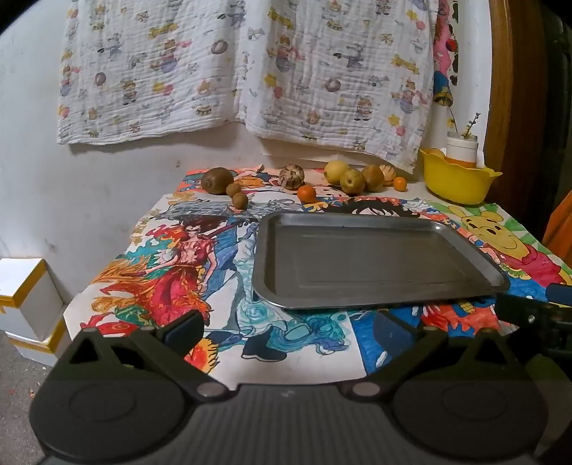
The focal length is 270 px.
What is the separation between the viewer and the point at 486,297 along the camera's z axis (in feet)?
0.789

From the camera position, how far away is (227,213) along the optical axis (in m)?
0.402

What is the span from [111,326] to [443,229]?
0.457 meters

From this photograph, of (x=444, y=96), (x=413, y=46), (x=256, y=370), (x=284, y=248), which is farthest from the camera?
(x=444, y=96)

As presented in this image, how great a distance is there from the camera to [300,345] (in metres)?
0.196

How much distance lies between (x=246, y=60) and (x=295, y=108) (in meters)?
0.152

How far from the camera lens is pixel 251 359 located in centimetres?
18.3

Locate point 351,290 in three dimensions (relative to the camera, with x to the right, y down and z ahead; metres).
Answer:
(0.062, 0.043, 0.257)

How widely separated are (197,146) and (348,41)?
0.430m

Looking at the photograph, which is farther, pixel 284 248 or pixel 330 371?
pixel 284 248

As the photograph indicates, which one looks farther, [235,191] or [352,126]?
[352,126]

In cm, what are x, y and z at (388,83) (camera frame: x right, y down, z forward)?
(23.0, -37.8, 49.4)

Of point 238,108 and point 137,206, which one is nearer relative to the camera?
point 238,108

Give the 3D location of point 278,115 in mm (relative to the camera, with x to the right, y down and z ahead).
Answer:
(-21, -270, 491)

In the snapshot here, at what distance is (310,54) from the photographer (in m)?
0.460

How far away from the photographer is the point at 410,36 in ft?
1.386

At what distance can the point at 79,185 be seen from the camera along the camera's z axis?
1.833 feet

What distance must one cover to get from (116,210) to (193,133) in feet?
1.012

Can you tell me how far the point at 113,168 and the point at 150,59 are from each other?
0.292 m

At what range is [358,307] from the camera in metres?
0.229

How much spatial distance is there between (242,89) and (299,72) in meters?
0.128

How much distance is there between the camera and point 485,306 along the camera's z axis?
230 millimetres

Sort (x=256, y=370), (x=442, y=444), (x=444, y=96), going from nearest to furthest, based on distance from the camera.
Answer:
1. (x=442, y=444)
2. (x=256, y=370)
3. (x=444, y=96)
